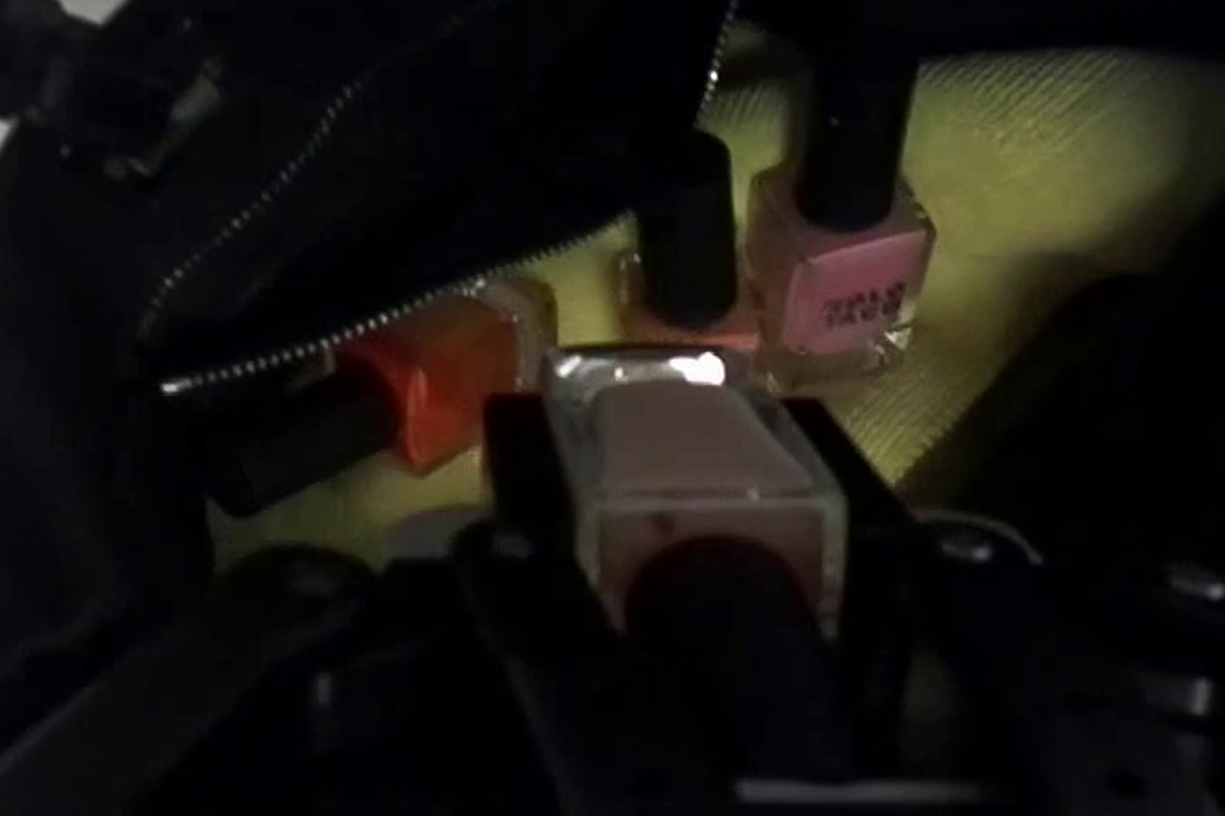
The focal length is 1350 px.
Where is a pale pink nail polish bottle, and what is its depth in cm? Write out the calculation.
Position in the image: (839, 236)
Edge pixels: (822, 62), (854, 379)
Span in the image = sqrt((854 - 822)^2 + (379 - 62)^2) = 319 px
Physical span ≈ 6.6 cm
Distance from the camera = focal length * physical span / span in the image = 1350 * 6.6 / 319 = 27.9 cm
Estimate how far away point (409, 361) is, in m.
0.260
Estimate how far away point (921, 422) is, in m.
0.281
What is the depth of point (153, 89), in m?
0.185
